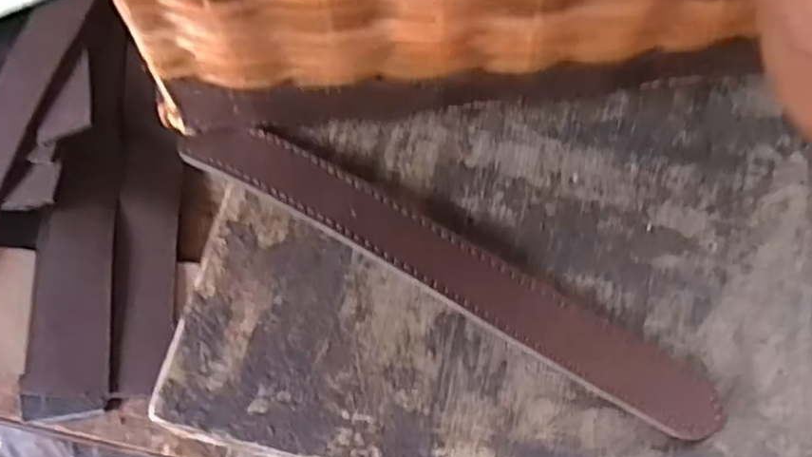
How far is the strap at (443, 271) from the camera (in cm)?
26.9
